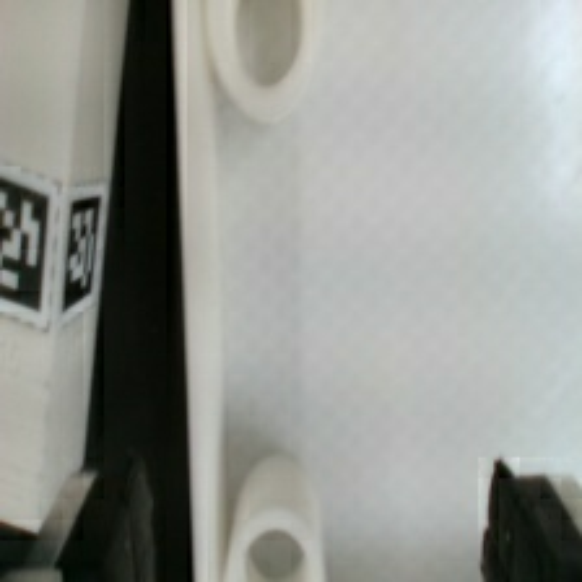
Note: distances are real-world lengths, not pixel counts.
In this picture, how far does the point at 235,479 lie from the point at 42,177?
86 millimetres

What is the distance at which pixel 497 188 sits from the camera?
5.81 inches

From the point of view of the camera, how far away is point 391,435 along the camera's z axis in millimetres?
157

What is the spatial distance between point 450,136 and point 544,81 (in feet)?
0.110

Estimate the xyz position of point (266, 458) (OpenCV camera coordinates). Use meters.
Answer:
(-0.011, 0.037, 0.156)

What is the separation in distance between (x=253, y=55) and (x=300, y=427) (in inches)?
3.07

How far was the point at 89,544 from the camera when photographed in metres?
0.068

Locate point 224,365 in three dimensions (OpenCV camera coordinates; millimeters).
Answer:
(-26, 16, 152)

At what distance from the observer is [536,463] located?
159 millimetres

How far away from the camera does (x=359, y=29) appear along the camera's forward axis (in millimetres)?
141

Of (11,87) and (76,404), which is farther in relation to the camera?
(76,404)

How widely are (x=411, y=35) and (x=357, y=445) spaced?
0.086 meters

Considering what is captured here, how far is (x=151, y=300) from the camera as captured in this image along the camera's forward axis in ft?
0.494

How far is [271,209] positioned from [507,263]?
0.087 meters

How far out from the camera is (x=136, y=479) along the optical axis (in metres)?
0.081

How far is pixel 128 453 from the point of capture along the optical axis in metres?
0.156

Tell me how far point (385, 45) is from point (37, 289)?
119 mm

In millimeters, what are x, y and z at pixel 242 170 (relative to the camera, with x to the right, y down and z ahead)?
(-19, -23, 146)

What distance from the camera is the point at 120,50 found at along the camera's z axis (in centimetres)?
14.1
